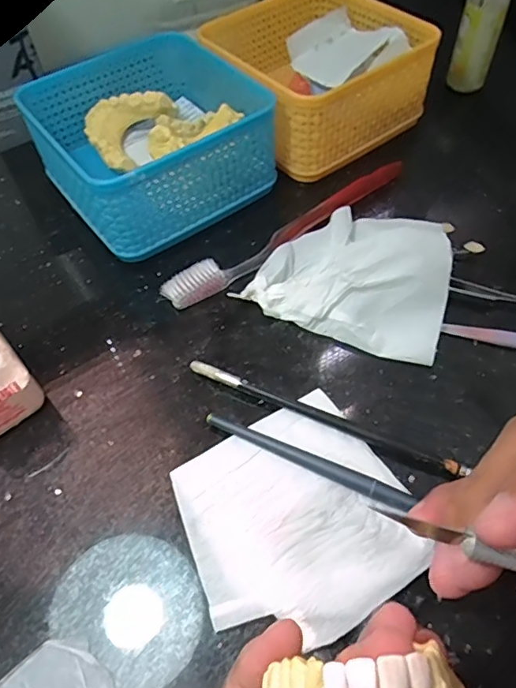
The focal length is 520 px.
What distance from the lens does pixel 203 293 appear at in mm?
307

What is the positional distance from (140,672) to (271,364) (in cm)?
15.1

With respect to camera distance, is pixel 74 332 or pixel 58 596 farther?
pixel 74 332

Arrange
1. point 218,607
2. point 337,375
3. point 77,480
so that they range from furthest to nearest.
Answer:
point 337,375, point 77,480, point 218,607

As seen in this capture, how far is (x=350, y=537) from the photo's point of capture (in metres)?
0.227

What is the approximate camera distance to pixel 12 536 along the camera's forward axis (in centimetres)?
23.7

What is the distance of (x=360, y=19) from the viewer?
0.395 metres

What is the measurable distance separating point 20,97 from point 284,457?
0.278 metres

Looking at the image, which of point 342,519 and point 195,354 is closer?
point 342,519

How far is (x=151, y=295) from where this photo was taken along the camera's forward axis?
313mm

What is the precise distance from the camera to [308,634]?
205 millimetres

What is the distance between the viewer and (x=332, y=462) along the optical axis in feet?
0.798

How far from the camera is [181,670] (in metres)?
0.205

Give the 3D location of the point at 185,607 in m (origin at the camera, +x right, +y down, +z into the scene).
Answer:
(-0.030, 0.109, 0.217)

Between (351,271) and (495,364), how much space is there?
0.298ft

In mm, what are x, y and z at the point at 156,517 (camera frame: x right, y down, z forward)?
(-46, 79, 238)

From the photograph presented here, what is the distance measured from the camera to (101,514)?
241mm

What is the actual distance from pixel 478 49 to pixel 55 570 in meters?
0.474

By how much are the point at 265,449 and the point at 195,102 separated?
11.04 inches

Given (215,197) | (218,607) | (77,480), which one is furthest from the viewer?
(215,197)

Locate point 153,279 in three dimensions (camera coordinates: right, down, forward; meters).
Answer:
(-0.065, -0.040, 0.321)

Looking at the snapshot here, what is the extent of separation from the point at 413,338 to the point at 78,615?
20.4cm

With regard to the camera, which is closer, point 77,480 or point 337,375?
point 77,480
